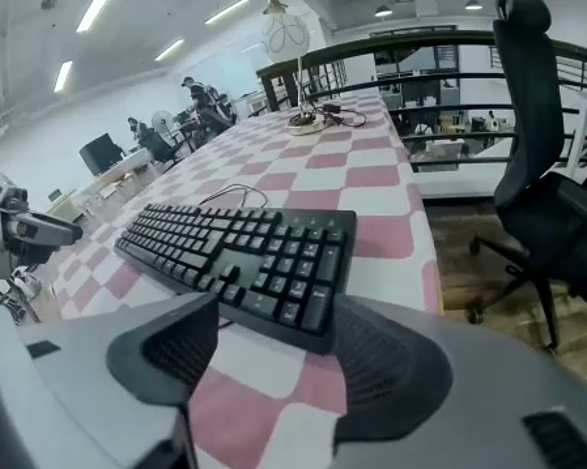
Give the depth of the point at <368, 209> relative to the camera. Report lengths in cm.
Roughly 25.5 centimeters.

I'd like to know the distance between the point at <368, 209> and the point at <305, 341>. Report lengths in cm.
Roughly 18.0 centimeters.

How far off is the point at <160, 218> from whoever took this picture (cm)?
Roughly 31.5 centimeters.

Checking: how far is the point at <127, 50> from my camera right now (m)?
Roughly 2.850 meters.

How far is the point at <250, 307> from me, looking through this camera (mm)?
Roughly 172 millimeters.

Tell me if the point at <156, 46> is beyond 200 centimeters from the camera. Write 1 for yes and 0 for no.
1

